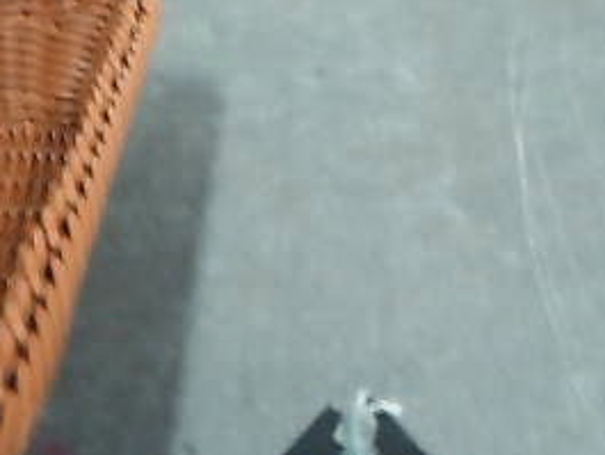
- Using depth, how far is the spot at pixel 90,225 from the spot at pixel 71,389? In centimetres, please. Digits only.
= 6.0
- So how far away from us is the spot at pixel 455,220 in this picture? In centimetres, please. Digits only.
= 39.0
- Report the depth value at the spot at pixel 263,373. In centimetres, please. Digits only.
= 32.0
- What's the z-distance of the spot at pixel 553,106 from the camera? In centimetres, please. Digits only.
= 46.6
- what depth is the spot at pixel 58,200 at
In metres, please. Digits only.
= 0.286
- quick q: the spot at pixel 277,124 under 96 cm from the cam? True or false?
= true
